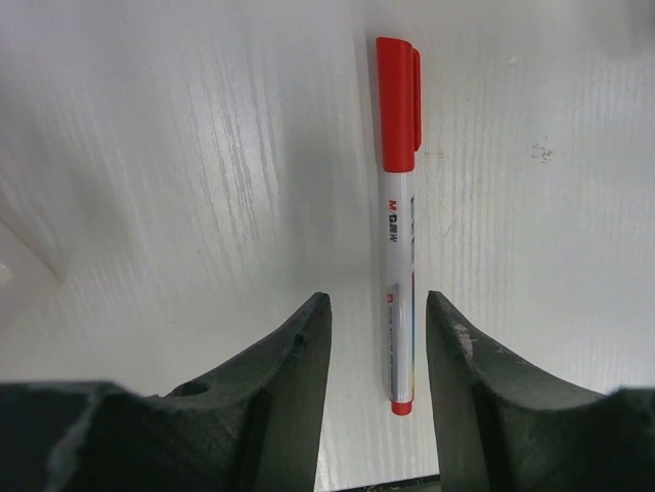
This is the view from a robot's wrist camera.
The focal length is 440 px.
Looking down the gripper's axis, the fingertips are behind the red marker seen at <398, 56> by 5.4 centimetres.
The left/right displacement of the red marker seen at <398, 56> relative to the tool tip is 0.7 centimetres right.
